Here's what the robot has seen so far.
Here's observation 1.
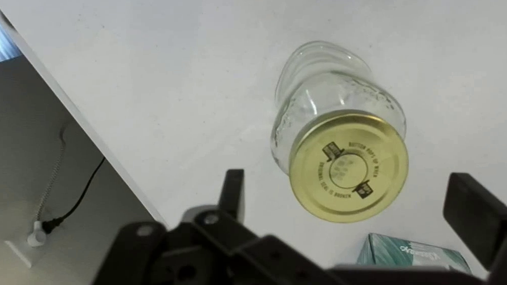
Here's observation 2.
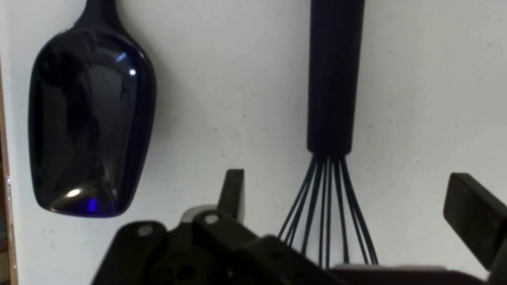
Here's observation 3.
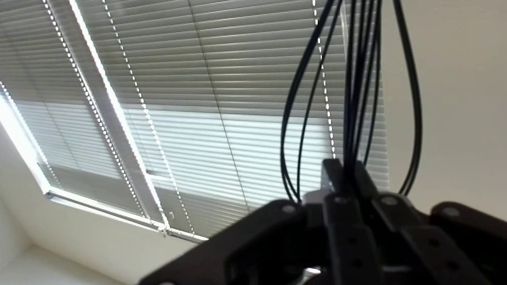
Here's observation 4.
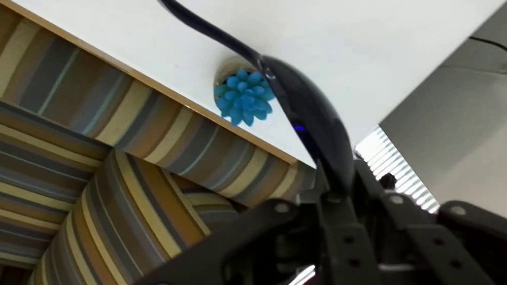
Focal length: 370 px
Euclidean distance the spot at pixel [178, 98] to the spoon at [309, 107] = 13.8 inches
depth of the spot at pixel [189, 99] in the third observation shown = 47.9 inches
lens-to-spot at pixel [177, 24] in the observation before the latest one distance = 42.3 inches
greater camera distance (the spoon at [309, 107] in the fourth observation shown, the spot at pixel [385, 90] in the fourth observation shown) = the spot at pixel [385, 90] in the fourth observation shown
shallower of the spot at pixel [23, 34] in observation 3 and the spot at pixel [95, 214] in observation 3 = the spot at pixel [23, 34] in observation 3
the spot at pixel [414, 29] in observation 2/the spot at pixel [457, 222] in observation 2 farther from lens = the spot at pixel [414, 29] in observation 2
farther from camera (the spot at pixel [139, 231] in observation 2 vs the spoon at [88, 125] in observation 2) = the spoon at [88, 125] in observation 2
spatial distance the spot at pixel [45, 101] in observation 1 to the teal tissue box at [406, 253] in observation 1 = 33.8 inches
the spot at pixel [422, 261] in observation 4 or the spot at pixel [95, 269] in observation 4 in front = the spot at pixel [422, 261] in observation 4
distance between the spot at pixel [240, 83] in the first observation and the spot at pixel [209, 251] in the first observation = 10.9 inches
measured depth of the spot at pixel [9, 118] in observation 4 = 27.0 inches
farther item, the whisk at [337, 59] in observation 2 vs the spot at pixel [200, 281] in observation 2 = the whisk at [337, 59] in observation 2
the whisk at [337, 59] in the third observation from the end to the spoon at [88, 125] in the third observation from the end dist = 4.4 inches
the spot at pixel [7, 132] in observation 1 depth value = 31.7 inches
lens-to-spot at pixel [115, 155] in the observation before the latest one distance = 64.4 inches
